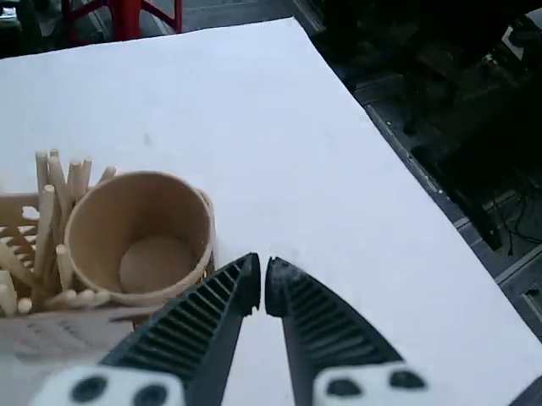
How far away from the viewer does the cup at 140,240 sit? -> 348 millimeters
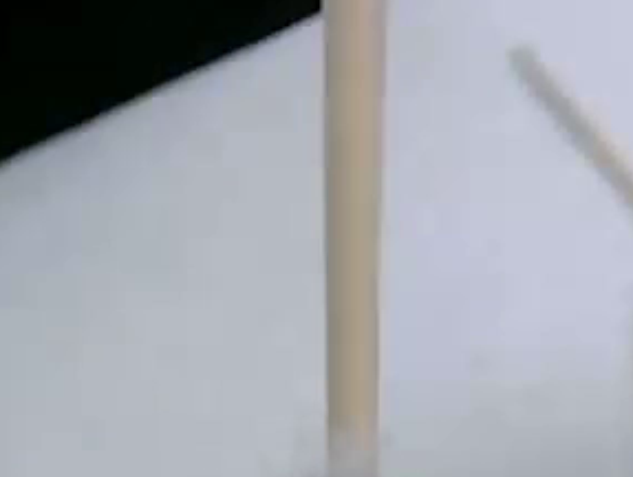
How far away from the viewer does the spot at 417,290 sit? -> 377 millimeters
